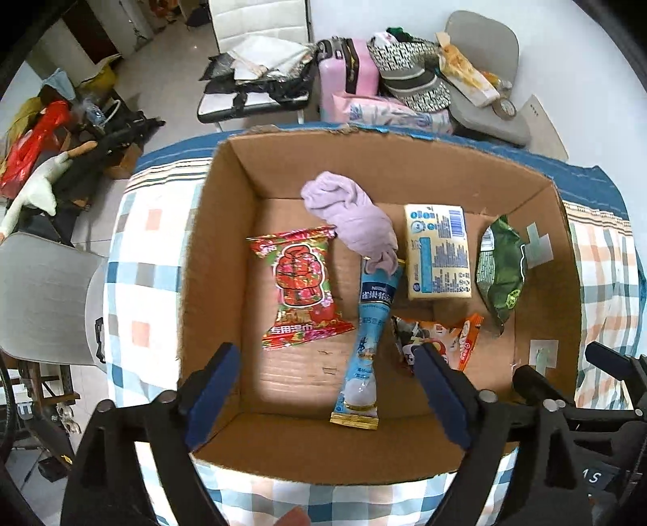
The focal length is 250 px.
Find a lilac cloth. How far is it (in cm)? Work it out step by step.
Position in the image: (333, 198)
Edges: (315, 179), (397, 262)
Apparent size = sqrt((397 - 315)^2 + (262 - 179)^2) = 117 px
Physical size: about 10.7 cm
Distance from the camera = focal length * physical size / apparent size = 250 * 10.7 / 117 = 22.9 cm
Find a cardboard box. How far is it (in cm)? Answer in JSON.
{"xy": [273, 428], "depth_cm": 19.3}
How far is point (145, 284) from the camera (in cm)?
25.0
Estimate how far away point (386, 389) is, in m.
0.230
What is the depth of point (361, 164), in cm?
20.6
